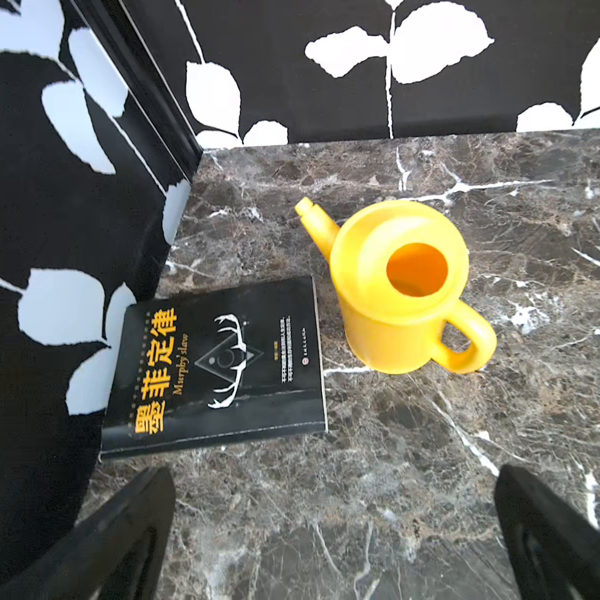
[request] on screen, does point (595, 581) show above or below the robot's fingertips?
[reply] Below.
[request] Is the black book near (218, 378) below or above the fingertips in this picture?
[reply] Above.
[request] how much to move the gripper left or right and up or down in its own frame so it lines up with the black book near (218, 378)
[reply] Left: 10.8 centimeters, then down: 12.6 centimeters.
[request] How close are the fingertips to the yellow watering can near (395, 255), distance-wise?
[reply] 16.7 centimeters.
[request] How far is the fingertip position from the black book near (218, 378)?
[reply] 25.1 centimeters.
